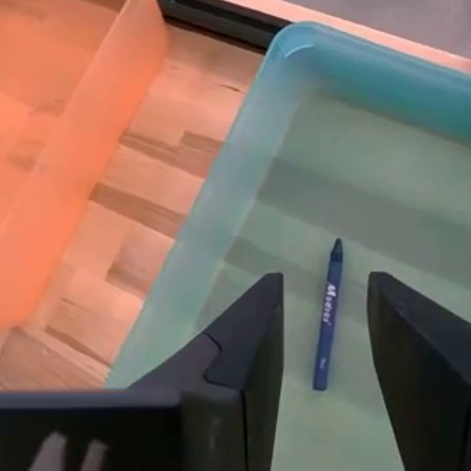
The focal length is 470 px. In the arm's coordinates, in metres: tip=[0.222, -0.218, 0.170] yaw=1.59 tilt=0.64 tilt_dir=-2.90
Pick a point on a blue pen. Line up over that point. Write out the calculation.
Blue pen: pixel (333, 278)
Spot straight below the gripper: (354, 319)
Offset right in the image ≈ -0.012 m
Offset up in the image ≈ 0.024 m
Image right, in the arm's axes = (cos(yaw), sin(yaw)) = (cos(1.59), sin(1.59)) = (-0.019, 1.000)
Image up, in the arm's axes = (-sin(yaw), cos(yaw)) = (-1.000, -0.019)
Move = offset right × image right + offset up × image up = -0.012 × (-0.019, 1.000) + 0.024 × (-1.000, -0.019) = (-0.024, -0.012) m
New position = tip + move = (0.222, -0.218) + (-0.024, -0.012) = (0.198, -0.230) m
Distance to move = √((-0.024)² + (-0.012)²) = 0.027 m
Already lined up (within 0.02 m)? 0.027 ≥ 0.02, so no
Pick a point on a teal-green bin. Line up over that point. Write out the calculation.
Teal-green bin: pixel (395, 155)
Spot straight below the gripper: (354, 319)
Offset right in the image ≈ 0.030 m
Offset up in the image ≈ 0.102 m
Image right, in the arm's axes = (cos(yaw), sin(yaw)) = (cos(1.59), sin(1.59)) = (-0.019, 1.000)
Image up, in the arm's axes = (-sin(yaw), cos(yaw)) = (-1.000, -0.019)
Move = offset right × image right + offset up × image up = 0.030 × (-0.019, 1.000) + 0.102 × (-1.000, -0.019) = (-0.103, 0.028) m
New position = tip + move = (0.222, -0.218) + (-0.103, 0.028) = (0.119, -0.190) m
Distance to move = √((-0.103)² + 0.028²) = 0.107 m
Already lined up (within 0.02 m)? 0.107 ≥ 0.02, so no
